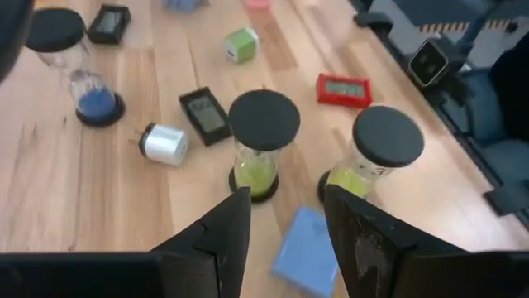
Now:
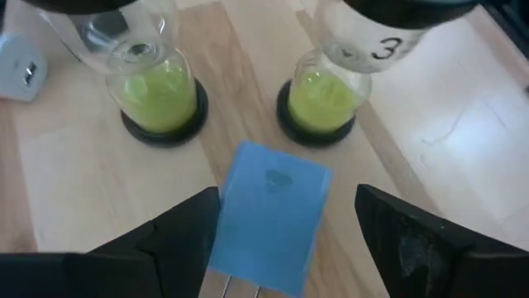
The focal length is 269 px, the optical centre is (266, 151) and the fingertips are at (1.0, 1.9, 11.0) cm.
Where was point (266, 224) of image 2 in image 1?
[311, 256]
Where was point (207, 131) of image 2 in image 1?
[276, 197]
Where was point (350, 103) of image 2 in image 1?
[362, 191]
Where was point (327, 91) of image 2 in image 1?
[350, 183]
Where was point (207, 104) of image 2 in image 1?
[277, 181]
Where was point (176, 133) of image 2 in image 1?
[260, 197]
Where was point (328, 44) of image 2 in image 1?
[352, 161]
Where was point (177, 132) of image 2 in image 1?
[261, 196]
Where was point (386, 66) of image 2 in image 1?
[379, 178]
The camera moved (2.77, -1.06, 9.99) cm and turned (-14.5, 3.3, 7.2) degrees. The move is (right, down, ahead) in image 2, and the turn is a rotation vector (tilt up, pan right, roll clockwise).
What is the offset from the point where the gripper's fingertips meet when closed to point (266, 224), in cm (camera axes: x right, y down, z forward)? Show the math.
Same point in image 1: (311, 256)
Lens distortion: small
Corrected for the turn = (311, 256) rotated by (14.5, -3.3, -7.2) degrees = (301, 178)
Disparity in y = 178 - 224 = -46 px
Pixels from centre = 178 - 151 = 27 px
Depth = (focal length * move down - pixels from centre * move ahead) / disparity = (269 * (-1.06) - 27 * 9.99) / (-46) = (-285.14 - 269.73) / (-46) = -554.87 / (-46) = 12.1 cm
Right of the camera = (x - centre x) * depth / focal length = (266 - 266) * 12.1 / 269 = 0.0 cm
Down from the camera = (y - centre y) * depth / focal length = (224 - 151) * 12.1 / 269 = 3.3 cm
From the fingertips = (right, down, depth) - fingertips = (0.0, 3.3, 12.1) - (1.0, 1.9, 11.0) = (-1.0, 1.4, 1.1) cm
Between the fingers? maybe
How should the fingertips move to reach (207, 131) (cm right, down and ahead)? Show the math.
Same point in image 1: (276, 197)
Lens distortion: small
Corrected for the turn = (276, 197) rotated by (14.5, -3.3, -7.2) degrees = (262, 128)
Disparity in x = 262 - 207 = 55 px
Pixels from centre = 262 - 266 = -4 px
Depth = (focal length * move right - pixels from centre * move ahead) / disparity = (269 * 2.77 - (-4) * 9.99) / 55 = (745.13 - (-39.96)) / 55 = 785.09 / 55 = 14.3 cm
Right of the camera = (x - centre x) * depth / focal length = (207 - 266) * 14.3 / 269 = -3.1 cm
Down from the camera = (y - centre y) * depth / focal length = (131 - 151) * 14.3 / 269 = -1.1 cm
From the fingertips = (right, down, depth) - fingertips = (-3.1, -1.1, 14.3) - (1.0, 1.9, 11.0) = (-4.1, -3.0, 3.3) cm
Between the fingers? no
